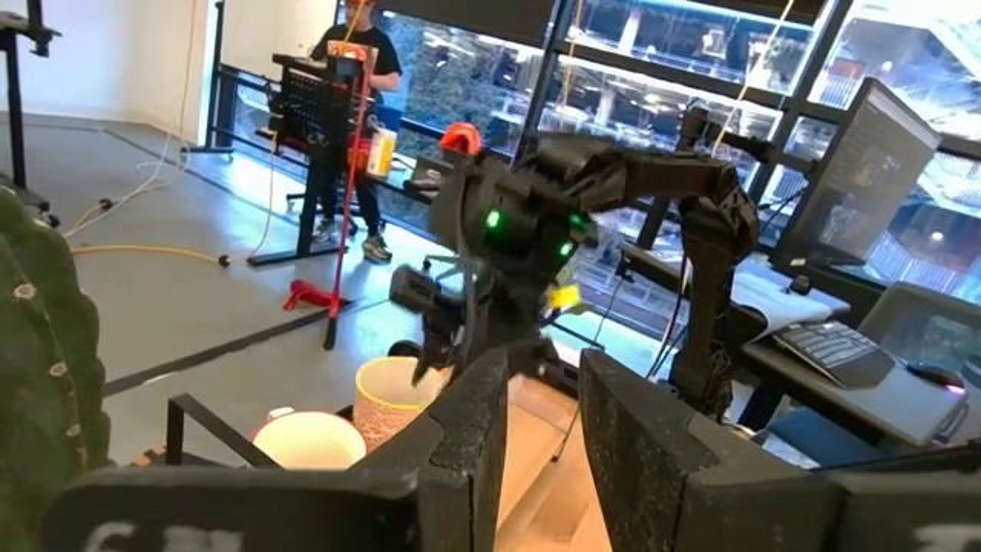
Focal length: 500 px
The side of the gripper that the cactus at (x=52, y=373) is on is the left.
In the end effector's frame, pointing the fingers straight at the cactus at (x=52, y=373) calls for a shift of 17 centimetres to the left and 4 centimetres down.
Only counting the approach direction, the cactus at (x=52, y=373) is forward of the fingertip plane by 6 centimetres.
